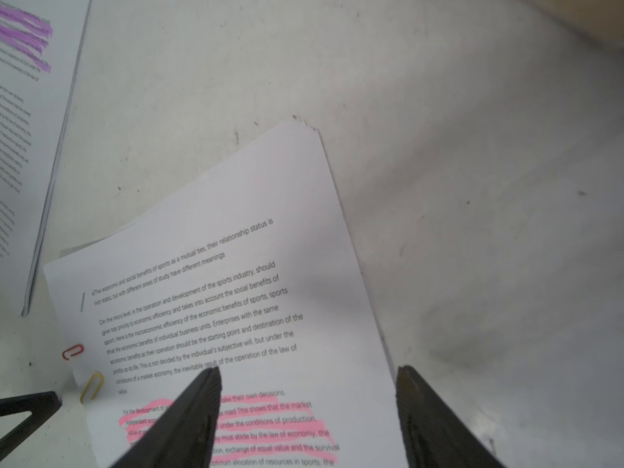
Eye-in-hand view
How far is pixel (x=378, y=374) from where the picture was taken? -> 11.3 centimeters
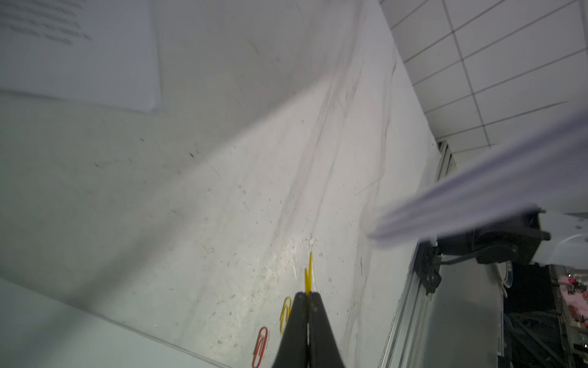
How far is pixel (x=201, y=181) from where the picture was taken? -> 16.5 centimeters
